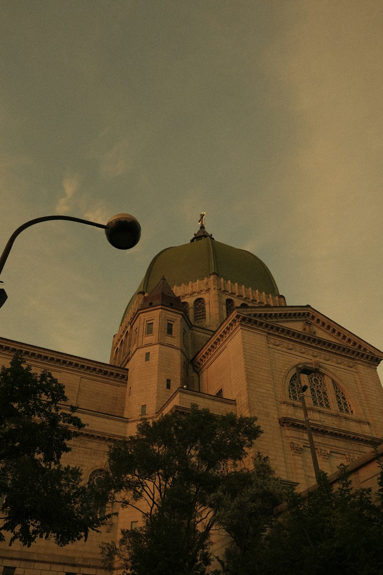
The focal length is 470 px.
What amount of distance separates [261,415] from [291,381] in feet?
16.4

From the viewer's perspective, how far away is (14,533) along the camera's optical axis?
13.6 metres

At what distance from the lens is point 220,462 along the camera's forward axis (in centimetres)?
2150

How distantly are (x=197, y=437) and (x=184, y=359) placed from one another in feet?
60.2

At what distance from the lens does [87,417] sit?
30.2m

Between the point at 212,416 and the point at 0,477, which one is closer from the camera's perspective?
the point at 0,477

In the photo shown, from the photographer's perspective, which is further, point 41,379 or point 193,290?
point 193,290

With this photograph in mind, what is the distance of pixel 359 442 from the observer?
30.4 meters

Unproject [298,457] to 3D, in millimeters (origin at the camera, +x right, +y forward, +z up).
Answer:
(6269, 27500, -9947)

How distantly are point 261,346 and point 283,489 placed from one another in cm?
1380

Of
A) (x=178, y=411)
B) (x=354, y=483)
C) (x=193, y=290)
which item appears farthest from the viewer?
(x=193, y=290)

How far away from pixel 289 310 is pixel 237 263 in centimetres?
1846

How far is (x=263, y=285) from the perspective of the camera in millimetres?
52688

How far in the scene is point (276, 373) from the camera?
1245 inches

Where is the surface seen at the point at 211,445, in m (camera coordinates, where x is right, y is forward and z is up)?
(0.81, 19.17, -6.45)

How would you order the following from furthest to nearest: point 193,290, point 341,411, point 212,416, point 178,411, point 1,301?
1. point 193,290
2. point 341,411
3. point 178,411
4. point 212,416
5. point 1,301

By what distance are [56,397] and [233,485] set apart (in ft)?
25.8

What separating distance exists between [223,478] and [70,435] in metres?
6.95

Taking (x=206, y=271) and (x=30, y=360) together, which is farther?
(x=206, y=271)

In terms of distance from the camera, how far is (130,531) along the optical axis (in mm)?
17953

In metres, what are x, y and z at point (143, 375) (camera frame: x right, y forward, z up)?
(-3.56, 34.53, -6.44)

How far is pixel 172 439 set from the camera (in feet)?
62.8

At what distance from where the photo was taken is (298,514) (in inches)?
538
